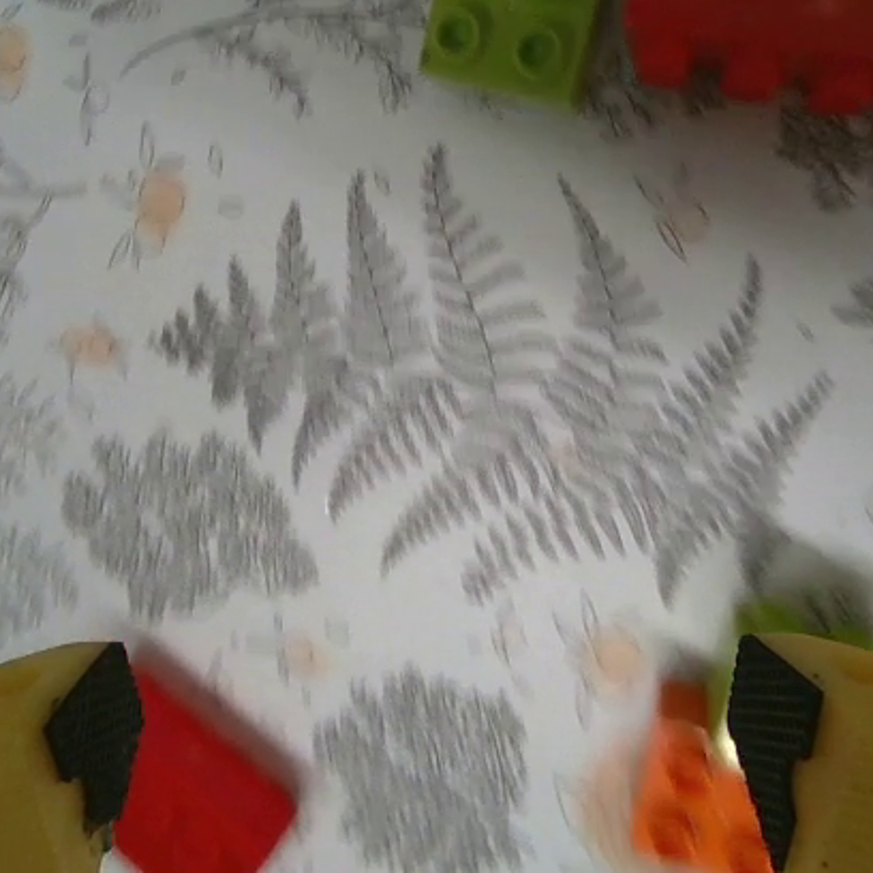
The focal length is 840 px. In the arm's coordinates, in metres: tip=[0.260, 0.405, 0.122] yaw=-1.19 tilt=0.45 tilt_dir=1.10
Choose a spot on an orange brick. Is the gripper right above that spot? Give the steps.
Orange brick: pixel (687, 814)
Spot straight below the gripper: (564, 470)
Gap right in the image ≈ 0.029 m
Gap up in the image ≈ -0.068 m
Image right, in the arm's axes = (cos(yaw), sin(yaw)) = (cos(-1.19), sin(-1.19)) = (0.372, -0.928)
Image up, in the arm's axes = (-sin(yaw), cos(yaw)) = (0.928, 0.372)
Move = gap right × image right + gap up × image up = 0.029 × (0.372, -0.928) + (-0.068) × (0.928, 0.372) = (-0.052, -0.052) m
Target = tip + move = (0.260, 0.405) + (-0.052, -0.052) = (0.208, 0.353) m
Length of the move = √((-0.052)² + (-0.052)²) = 0.074 m
Lined up (within 0.02 m)? 0.074 ≥ 0.02, so no
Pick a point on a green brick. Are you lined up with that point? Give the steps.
Green brick: pixel (516, 1)
Spot straight below the gripper: (564, 470)
Gap right in the image ≈ -0.006 m
Gap up in the image ≈ 0.096 m
Image right, in the arm's axes = (cos(yaw), sin(yaw)) = (cos(-1.19), sin(-1.19)) = (0.372, -0.928)
Image up, in the arm's axes = (-sin(yaw), cos(yaw)) = (0.928, 0.372)
Move = gap right × image right + gap up × image up = -0.006 × (0.372, -0.928) + 0.096 × (0.928, 0.372) = (0.087, 0.041) m
Target = tip + move = (0.260, 0.405) + (0.087, 0.041) = (0.347, 0.446) m
Length of the move = √(0.087² + 0.041²) = 0.096 m
Lined up (within 0.02 m)? 0.096 ≥ 0.02, so no
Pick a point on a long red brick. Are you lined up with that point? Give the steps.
Long red brick: pixel (837, 7)
Spot straight below the gripper: (564, 470)
Gap right in the image ≈ 0.049 m
Gap up in the image ≈ 0.087 m
Image right, in the arm's axes = (cos(yaw), sin(yaw)) = (cos(-1.19), sin(-1.19)) = (0.372, -0.928)
Image up, in the arm's axes = (-sin(yaw), cos(yaw)) = (0.928, 0.372)
Move = gap right × image right + gap up × image up = 0.049 × (0.372, -0.928) + 0.087 × (0.928, 0.372) = (0.099, -0.013) m
Target = tip + move = (0.260, 0.405) + (0.099, -0.013) = (0.359, 0.392) m
Length of the move = √(0.099² + (-0.013)²) = 0.100 m
Lined up (within 0.02 m)? 0.100 ≥ 0.02, so no
